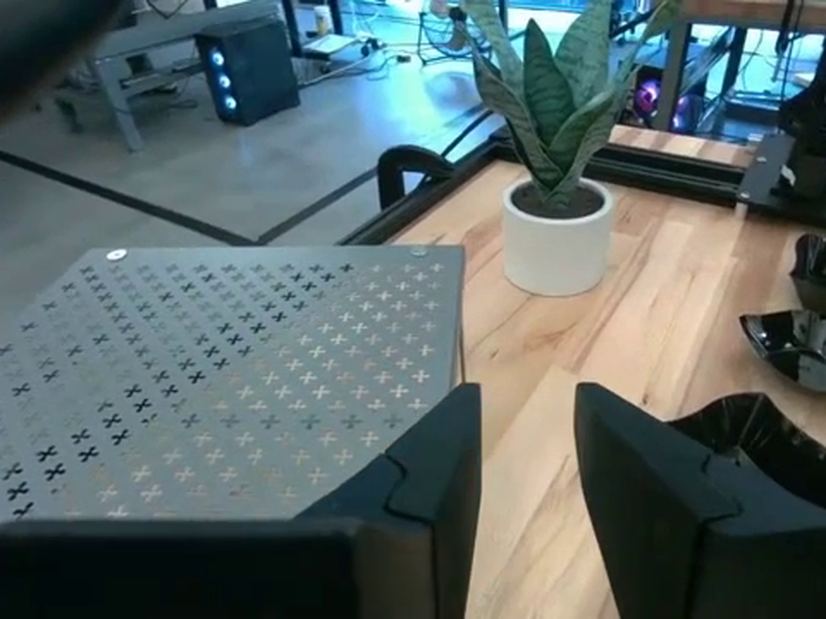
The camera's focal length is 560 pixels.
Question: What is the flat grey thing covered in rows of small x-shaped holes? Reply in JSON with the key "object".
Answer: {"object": "perforated metal panel"}

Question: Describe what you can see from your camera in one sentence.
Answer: My open black gripper is over a wooden tabletop with a potted snake plant, a grey perforated metal panel and some shiny black objects, with a workspace of desks and computers in the background.

Question: Between the white pot at (554, 224) and the grey perforated metal stand at (202, 380), which sits closer to the tool tip?
Answer: grey perforated metal stand

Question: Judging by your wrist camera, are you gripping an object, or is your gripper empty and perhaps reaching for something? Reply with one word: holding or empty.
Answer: Empty

